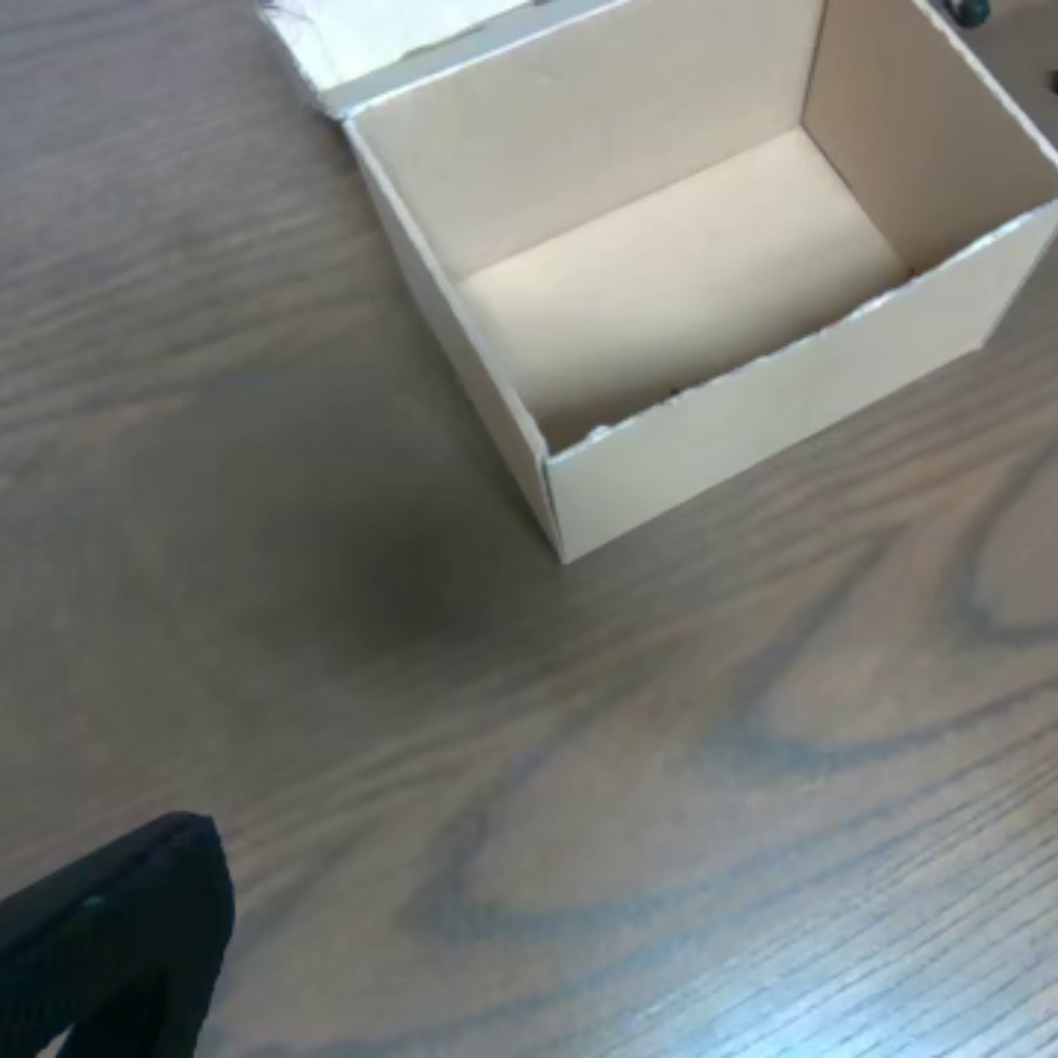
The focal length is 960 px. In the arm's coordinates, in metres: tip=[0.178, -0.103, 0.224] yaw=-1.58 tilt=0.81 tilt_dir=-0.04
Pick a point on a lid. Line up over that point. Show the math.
Lid: at (368, 45)
Spot straight below the gripper: (632, 882)
Gap right in the image ≈ -0.120 m
Gap up in the image ≈ 0.337 m
Image right, in the arm's axes = (cos(yaw), sin(yaw)) = (cos(-1.58), sin(-1.58)) = (-0.009, -1.000)
Image up, in the arm's axes = (-sin(yaw), cos(yaw)) = (1.000, -0.009)
Move = gap right * image right + gap up * image up = -0.120 * (-0.009, -1.000) + 0.337 * (1.000, -0.009) = (0.338, 0.117) m
Goal = tip + move = (0.178, -0.103) + (0.338, 0.117) = (0.516, 0.014) m
Length of the move = sqrt(0.338^2 + 0.117^2) = 0.358 m
Already lined up (within 0.02 m)? 0.358 >= 0.02, so no
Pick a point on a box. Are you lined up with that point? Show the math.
Box: at (727, 195)
Spot straight below the gripper: (632, 882)
Gap right in the image ≈ 0.035 m
Gap up in the image ≈ 0.275 m
Image right, in the arm's axes = (cos(yaw), sin(yaw)) = (cos(-1.58), sin(-1.58)) = (-0.009, -1.000)
Image up, in the arm's axes = (-sin(yaw), cos(yaw)) = (1.000, -0.009)
Move = gap right * image right + gap up * image up = 0.035 * (-0.009, -1.000) + 0.275 * (1.000, -0.009) = (0.275, -0.037) m
Goal = tip + move = (0.178, -0.103) + (0.275, -0.037) = (0.453, -0.140) m
Length of the move = sqrt(0.275^2 + (-0.037)^2) = 0.277 m
Lined up (within 0.02 m)? 0.277 >= 0.02, so no
